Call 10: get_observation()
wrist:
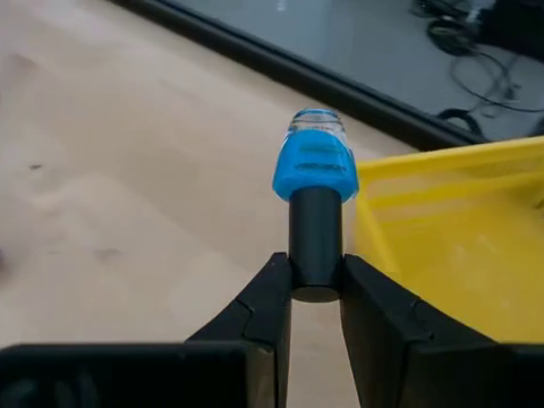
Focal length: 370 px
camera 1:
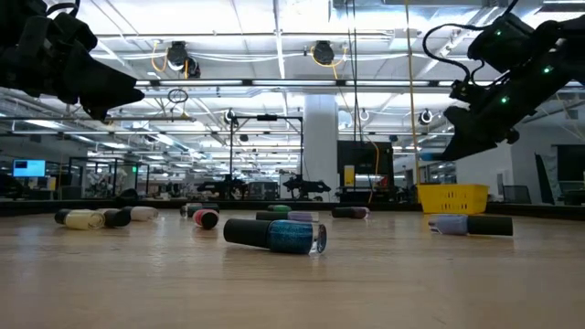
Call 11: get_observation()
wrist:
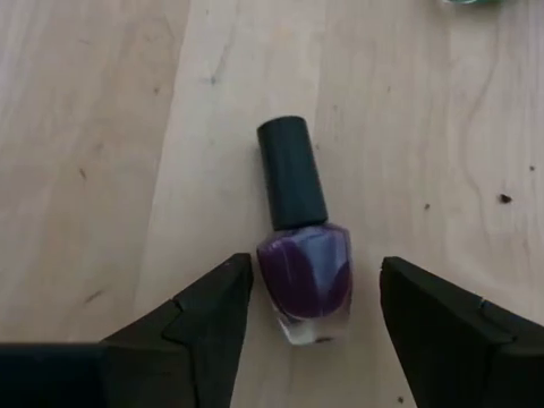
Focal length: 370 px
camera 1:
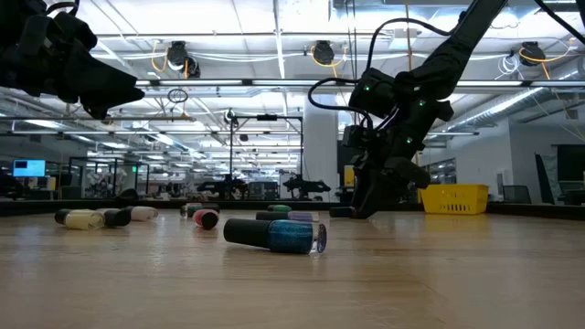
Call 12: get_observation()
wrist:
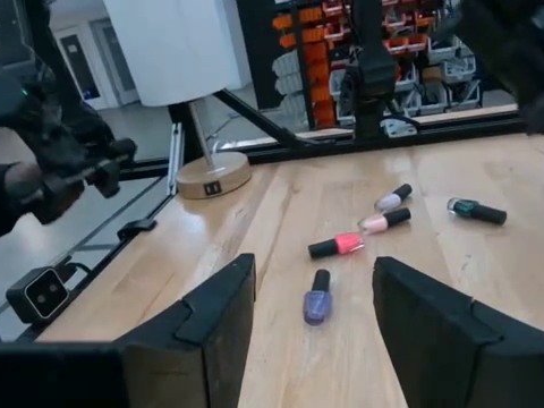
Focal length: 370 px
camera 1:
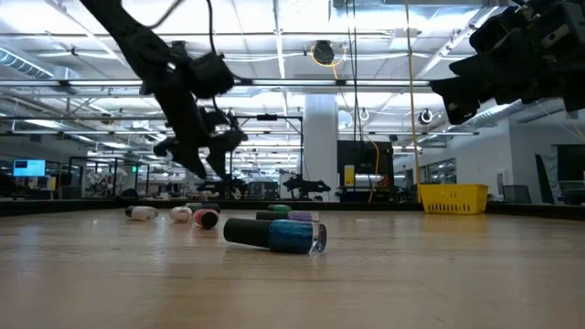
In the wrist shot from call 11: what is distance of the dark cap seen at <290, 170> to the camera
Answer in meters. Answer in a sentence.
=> The distance from the camera to the dark cap seen at <290, 170> is 0.100 m.
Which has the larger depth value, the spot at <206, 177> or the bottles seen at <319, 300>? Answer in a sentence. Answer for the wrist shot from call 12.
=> Out of the spot at <206, 177> and the bottles seen at <319, 300>, the one further from the camera is the spot at <206, 177>.
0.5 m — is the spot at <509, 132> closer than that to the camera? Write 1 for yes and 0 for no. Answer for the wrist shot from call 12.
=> 0
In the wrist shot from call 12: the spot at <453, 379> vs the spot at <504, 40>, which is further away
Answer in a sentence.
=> Comparing the spot at <453, 379> with the spot at <504, 40>, the object at greater depth is the spot at <504, 40>.
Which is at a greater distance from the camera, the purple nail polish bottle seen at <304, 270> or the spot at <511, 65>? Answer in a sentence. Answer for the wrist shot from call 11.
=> Of the purple nail polish bottle seen at <304, 270> and the spot at <511, 65>, the one with the larger depth is the spot at <511, 65>.
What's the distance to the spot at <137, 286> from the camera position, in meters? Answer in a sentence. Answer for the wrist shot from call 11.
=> The distance from the camera to the spot at <137, 286> is 0.102 m.
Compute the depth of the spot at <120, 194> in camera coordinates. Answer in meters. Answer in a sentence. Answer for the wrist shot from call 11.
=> The range from the camera to the spot at <120, 194> is 0.106 m.
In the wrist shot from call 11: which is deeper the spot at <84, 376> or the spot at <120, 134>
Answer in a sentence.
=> Of the two, the spot at <84, 376> and the spot at <120, 134>, the farther is the spot at <120, 134>.
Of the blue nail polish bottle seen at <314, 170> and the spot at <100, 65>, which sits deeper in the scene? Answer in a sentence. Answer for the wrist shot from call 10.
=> Between the blue nail polish bottle seen at <314, 170> and the spot at <100, 65>, the object deeper in the scene is the spot at <100, 65>.
